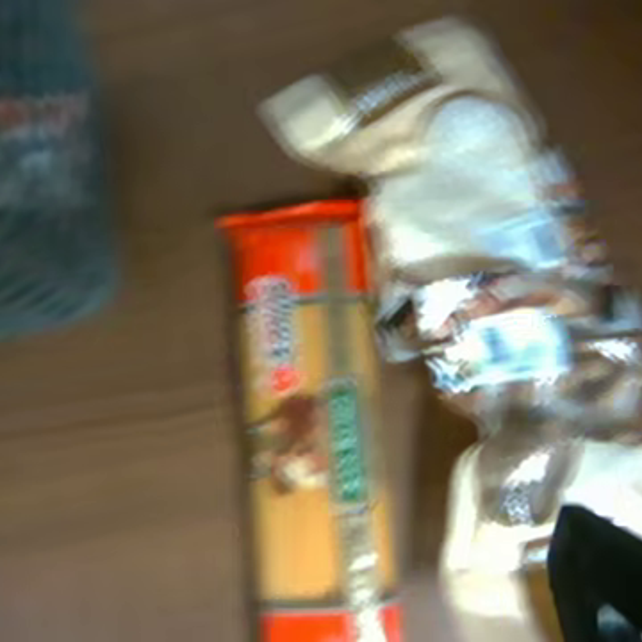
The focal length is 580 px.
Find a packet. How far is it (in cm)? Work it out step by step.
Position in the image: (309, 368)
Edge pixels: (245, 432), (376, 419)
Size in the image = sqrt((376 - 245)^2 + (432 - 419)^2) = 132 px
True size ≈ 8.1 cm
Depth = focal length * true size / size in the image = 580 * 8.1 / 132 = 35.6 cm
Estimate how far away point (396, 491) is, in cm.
37.2
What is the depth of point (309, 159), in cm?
42.2
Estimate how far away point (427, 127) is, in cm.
39.5
